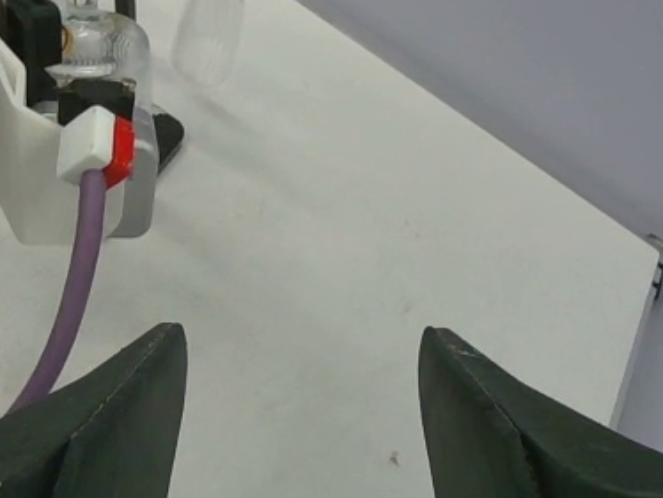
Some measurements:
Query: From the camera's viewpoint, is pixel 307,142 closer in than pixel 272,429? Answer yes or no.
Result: no
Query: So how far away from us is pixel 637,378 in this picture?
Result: about 0.727m
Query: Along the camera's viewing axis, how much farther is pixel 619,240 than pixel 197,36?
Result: about 0.217m
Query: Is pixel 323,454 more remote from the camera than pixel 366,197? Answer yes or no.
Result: no
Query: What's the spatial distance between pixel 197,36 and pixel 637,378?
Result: about 0.550m
